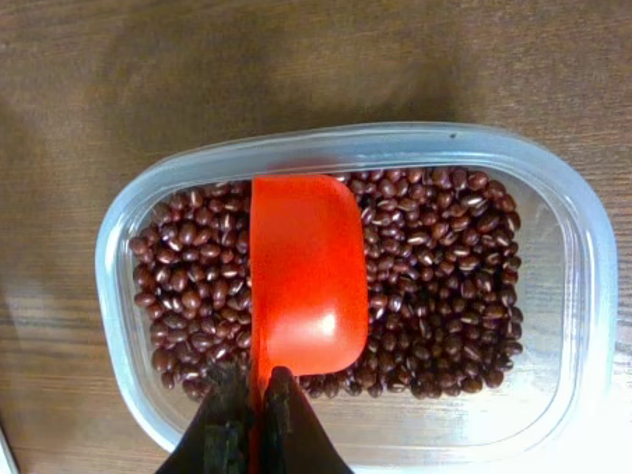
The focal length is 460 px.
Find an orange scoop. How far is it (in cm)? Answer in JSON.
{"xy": [305, 231], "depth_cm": 11.2}
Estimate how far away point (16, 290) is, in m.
0.261
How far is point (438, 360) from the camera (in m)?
0.179
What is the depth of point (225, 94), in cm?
20.9
